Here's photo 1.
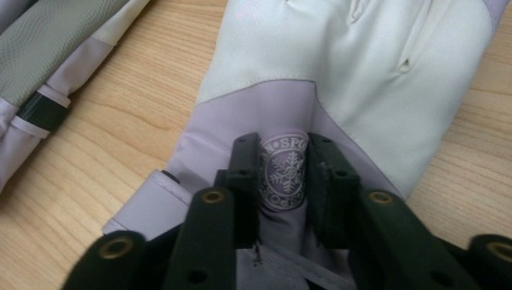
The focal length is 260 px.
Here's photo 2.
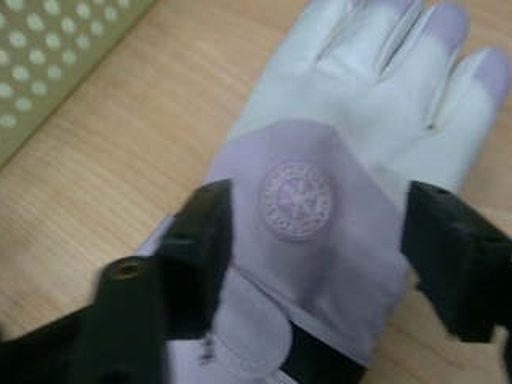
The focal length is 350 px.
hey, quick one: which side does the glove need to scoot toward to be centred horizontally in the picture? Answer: left
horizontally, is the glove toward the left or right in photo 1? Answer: right
